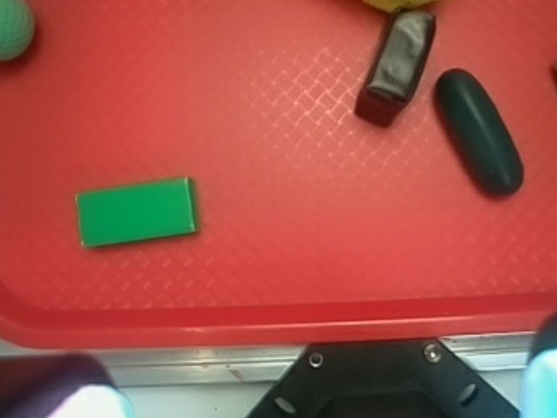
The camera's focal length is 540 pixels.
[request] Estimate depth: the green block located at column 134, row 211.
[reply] Its depth is about 306 millimeters.
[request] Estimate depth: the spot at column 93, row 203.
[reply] Its depth is about 309 millimeters.
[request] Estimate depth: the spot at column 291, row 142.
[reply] Its depth is about 310 millimeters.
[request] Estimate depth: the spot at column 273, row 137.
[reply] Its depth is about 311 millimeters.
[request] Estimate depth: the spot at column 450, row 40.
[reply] Its depth is about 305 millimeters.
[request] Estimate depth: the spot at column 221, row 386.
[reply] Its depth is about 308 millimeters.
